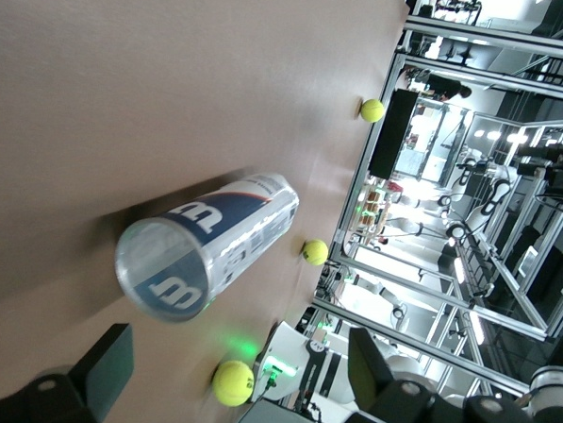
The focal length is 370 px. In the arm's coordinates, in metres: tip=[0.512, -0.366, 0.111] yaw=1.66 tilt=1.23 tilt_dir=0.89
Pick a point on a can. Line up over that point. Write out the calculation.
Can: at (208, 253)
Where the gripper would land: (53, 256)
Gap right in the picture: about 0.059 m
Gap up in the picture: about -0.034 m
Picture right, in the arm's axes = (cos(yaw), sin(yaw)) = (cos(1.66), sin(1.66)) = (-0.089, 0.996)
Picture up, in the arm's axes = (-sin(yaw), cos(yaw)) = (-0.996, -0.089)
Move = gap right * picture right + gap up * picture up = 0.059 * (-0.089, 0.996) + (-0.034) * (-0.996, -0.089) = (0.029, 0.062) m
Goal = tip + move = (0.512, -0.366) + (0.029, 0.062) = (0.541, -0.304) m
Distance to move = sqrt(0.029^2 + 0.062^2) = 0.068 m
Already lined up (within 0.02 m)? 0.068 >= 0.02, so no
